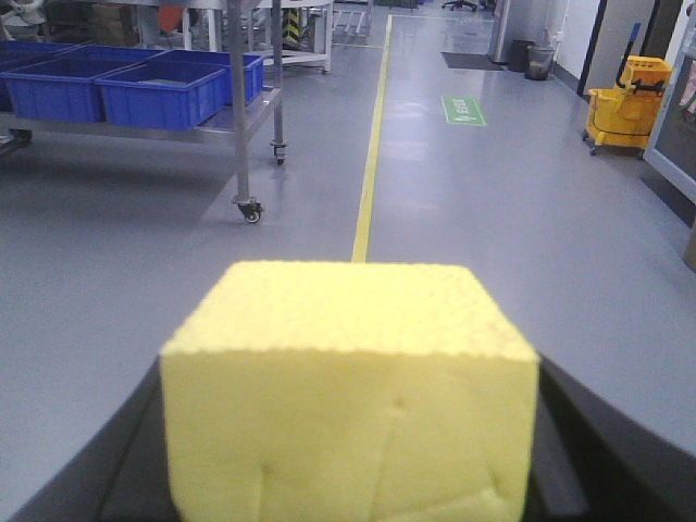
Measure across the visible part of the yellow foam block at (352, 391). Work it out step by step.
Physical size ≈ 5.1 cm
Opposite edges: (163, 391), (536, 391)
Size in pixels = 536 - 163 = 373 px
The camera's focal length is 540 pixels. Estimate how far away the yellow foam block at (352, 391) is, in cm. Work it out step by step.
Distance from the camera = focal length * physical size / size in pixels = 540 * 5.1 / 373 = 7.4 cm
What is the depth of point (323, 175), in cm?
267.0
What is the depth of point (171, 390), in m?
0.073
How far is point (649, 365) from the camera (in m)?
1.568
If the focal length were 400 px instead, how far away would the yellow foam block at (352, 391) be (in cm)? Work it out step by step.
Distance from the camera = focal length * physical size / size in pixels = 400 * 5.1 / 373 = 5.5 cm
